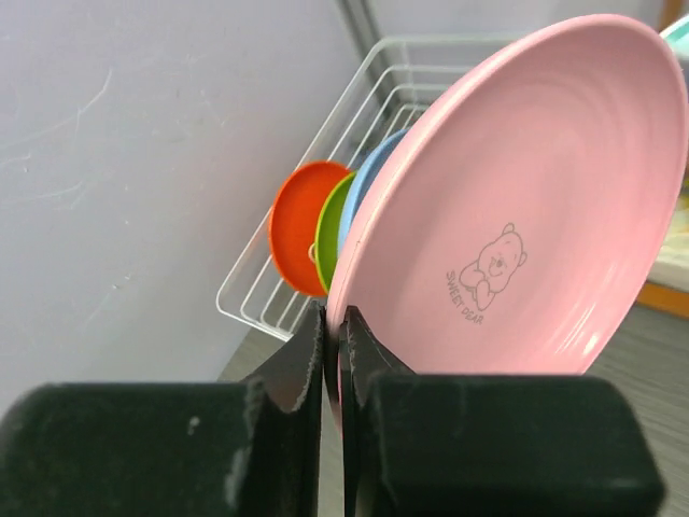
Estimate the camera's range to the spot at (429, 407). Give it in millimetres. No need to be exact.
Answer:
33
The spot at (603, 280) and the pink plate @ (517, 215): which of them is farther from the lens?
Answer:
spot at (603, 280)
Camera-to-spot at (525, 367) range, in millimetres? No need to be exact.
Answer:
221
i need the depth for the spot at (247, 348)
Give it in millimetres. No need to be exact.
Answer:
529
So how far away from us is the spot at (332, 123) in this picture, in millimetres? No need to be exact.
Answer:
534
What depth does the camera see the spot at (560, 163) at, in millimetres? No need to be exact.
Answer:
178
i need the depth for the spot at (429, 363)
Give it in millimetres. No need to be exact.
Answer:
189
